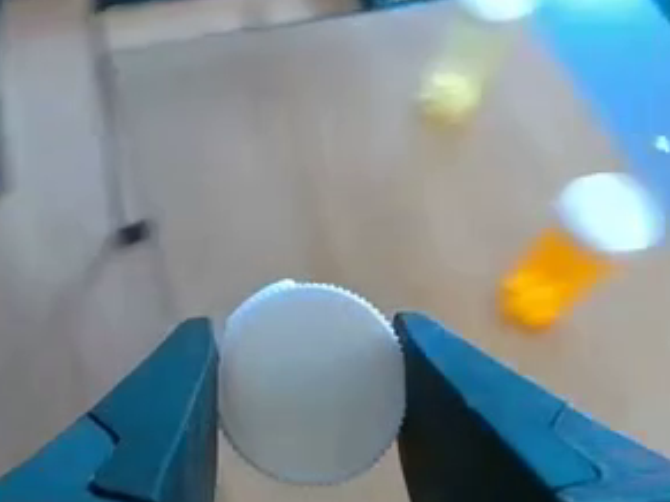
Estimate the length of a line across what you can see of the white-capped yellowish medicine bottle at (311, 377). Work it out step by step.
Real size ≈ 2.6 cm
Edge pixels: (311, 284), (311, 484)
Apparent size = 484 − 284 = 200 px
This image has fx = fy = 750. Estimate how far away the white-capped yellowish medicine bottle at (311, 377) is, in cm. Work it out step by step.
Depth = focal length × real size ÷ apparent size = 750 × 2.6 ÷ 200 = 9.8 cm
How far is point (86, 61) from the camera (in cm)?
49.9
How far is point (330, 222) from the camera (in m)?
0.277
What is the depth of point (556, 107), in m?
0.316
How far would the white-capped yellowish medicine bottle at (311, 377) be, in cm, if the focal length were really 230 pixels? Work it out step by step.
Depth = focal length × real size ÷ apparent size = 230 × 2.6 ÷ 200 = 3.0 cm
